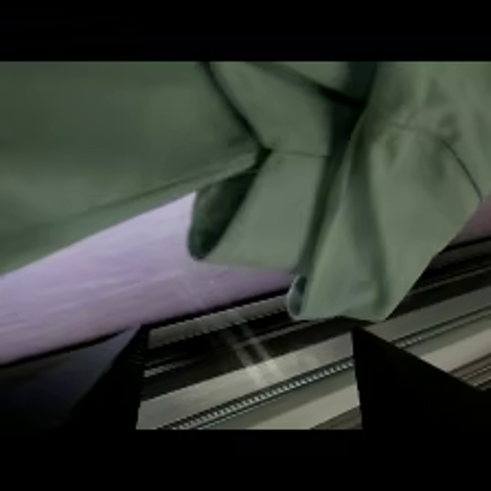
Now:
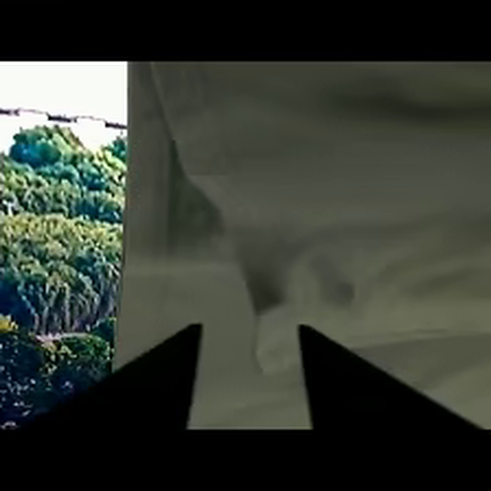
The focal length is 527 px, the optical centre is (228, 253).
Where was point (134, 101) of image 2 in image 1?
out of view
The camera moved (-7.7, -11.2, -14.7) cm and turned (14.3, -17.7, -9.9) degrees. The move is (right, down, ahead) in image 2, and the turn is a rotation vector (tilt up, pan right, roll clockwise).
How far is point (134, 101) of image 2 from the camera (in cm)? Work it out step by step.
In image 1: out of view, so can't triangulate
Depth ≈ 25.1 cm
